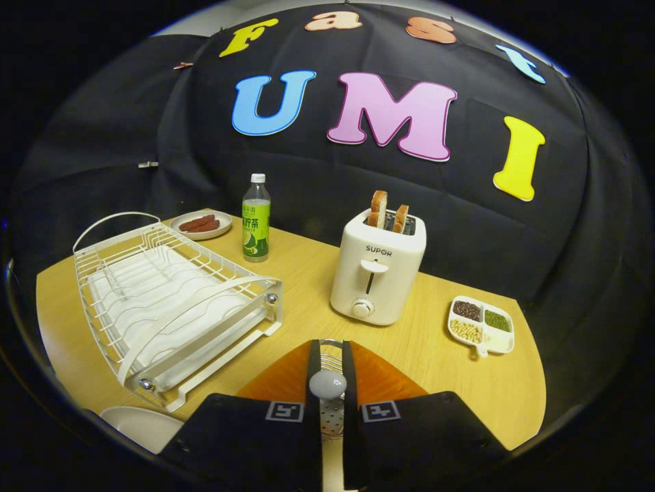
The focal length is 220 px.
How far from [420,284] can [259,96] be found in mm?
811

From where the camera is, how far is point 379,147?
543mm

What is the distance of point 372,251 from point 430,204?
0.386m

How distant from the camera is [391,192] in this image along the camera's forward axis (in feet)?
1.920

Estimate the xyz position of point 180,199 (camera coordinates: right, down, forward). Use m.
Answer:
(-0.655, -0.242, 0.822)

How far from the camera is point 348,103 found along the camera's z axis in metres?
0.504

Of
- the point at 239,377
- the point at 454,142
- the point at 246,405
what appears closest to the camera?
the point at 246,405

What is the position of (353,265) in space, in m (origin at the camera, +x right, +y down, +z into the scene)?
(0.036, 0.031, 0.308)

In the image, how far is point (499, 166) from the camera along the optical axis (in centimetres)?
45.7

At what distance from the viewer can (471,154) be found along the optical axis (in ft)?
1.547

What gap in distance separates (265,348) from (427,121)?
680 millimetres

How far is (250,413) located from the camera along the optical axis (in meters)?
0.055

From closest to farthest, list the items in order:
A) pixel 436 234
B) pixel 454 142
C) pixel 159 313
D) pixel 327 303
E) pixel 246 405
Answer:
pixel 246 405
pixel 159 313
pixel 327 303
pixel 454 142
pixel 436 234

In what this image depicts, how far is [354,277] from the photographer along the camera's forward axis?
0.315 meters

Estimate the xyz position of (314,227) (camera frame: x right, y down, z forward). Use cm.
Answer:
(-3.9, -6.7, 68.9)

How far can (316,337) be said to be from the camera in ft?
0.985

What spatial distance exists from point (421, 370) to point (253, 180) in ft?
1.536

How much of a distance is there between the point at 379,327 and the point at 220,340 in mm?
242

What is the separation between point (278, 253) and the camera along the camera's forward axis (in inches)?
20.64

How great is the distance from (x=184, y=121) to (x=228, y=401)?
1.098 meters

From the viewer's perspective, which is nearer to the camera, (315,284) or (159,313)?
(159,313)

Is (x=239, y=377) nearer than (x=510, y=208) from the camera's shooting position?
Yes

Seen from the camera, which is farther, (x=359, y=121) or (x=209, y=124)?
(x=209, y=124)
